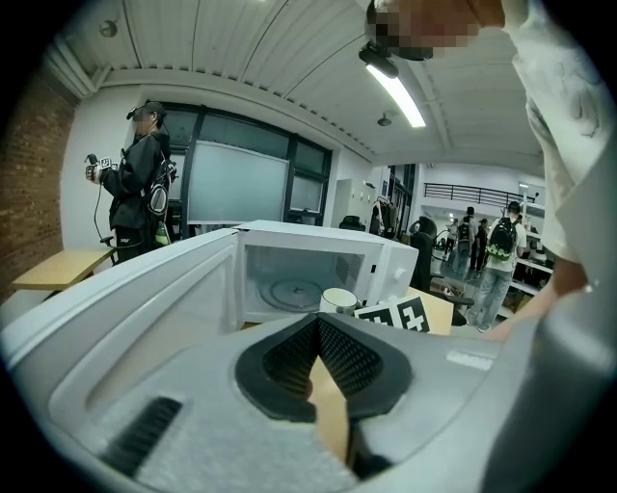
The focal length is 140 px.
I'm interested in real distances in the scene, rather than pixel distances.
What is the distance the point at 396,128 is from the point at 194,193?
11.647ft

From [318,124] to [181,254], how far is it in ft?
10.098

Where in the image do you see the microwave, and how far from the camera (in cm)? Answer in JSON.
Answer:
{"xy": [299, 280], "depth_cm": 53.8}

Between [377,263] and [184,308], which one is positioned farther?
[377,263]

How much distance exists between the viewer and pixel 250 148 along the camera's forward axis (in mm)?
2092

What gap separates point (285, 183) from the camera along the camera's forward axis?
2.554 m

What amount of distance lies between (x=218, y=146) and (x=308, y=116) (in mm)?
1616

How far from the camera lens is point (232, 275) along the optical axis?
25.7cm

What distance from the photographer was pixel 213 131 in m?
1.675

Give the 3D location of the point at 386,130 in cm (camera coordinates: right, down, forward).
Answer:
(140.2, -216.5, 214.3)

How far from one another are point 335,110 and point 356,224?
2.003 m

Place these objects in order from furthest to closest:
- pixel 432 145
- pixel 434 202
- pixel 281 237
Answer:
pixel 434 202 > pixel 432 145 > pixel 281 237

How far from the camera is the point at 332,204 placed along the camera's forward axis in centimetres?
292.2

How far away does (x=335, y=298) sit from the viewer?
310 mm

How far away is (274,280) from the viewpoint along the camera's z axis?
50.8cm

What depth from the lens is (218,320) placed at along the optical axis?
200 millimetres

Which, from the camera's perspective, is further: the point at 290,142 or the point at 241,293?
the point at 290,142

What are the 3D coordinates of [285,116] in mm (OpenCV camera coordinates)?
(-422, -2121, 1904)
